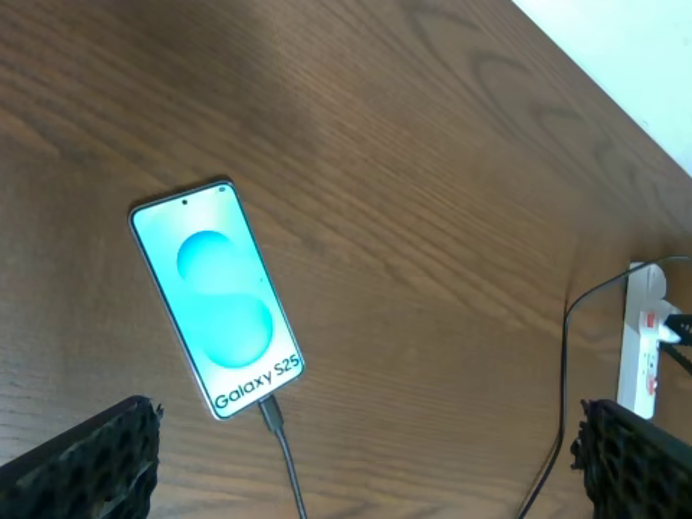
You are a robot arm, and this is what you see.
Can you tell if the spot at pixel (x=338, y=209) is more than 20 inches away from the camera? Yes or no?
No.
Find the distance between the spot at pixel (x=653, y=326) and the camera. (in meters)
0.573 meters.
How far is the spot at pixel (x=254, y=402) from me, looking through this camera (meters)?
0.320 meters.
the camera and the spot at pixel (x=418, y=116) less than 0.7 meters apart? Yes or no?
Yes.
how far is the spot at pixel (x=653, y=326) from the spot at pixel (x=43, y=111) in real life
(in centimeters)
66.0 centimeters.
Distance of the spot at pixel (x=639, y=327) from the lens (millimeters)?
589 millimeters.
